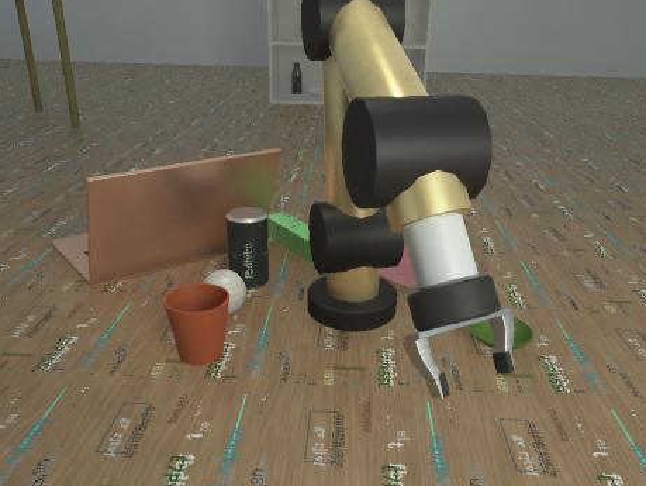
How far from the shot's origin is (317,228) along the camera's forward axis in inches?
32.97

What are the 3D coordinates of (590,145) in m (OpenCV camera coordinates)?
(0.914, -0.331, 1.997)

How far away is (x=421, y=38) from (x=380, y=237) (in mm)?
2177

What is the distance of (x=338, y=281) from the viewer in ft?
2.78

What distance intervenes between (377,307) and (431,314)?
1.052ft

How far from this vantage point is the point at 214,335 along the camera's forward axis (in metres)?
0.75

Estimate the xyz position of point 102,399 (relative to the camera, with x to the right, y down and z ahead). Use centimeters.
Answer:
(-26.1, 18.5, 69.4)

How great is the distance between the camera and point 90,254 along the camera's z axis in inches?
35.91

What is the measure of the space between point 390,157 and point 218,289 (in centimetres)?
36.2

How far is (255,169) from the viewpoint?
101.0cm

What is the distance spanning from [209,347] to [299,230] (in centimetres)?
40.1

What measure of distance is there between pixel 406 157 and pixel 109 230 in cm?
55.9

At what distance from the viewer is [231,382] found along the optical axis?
2.387 ft

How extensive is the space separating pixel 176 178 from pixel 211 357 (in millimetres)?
306

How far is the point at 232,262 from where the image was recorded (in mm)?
950

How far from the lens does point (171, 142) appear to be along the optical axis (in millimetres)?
1915

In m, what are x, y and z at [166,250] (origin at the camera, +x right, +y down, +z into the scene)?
(-0.265, 0.012, 1.002)

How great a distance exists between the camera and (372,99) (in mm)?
539
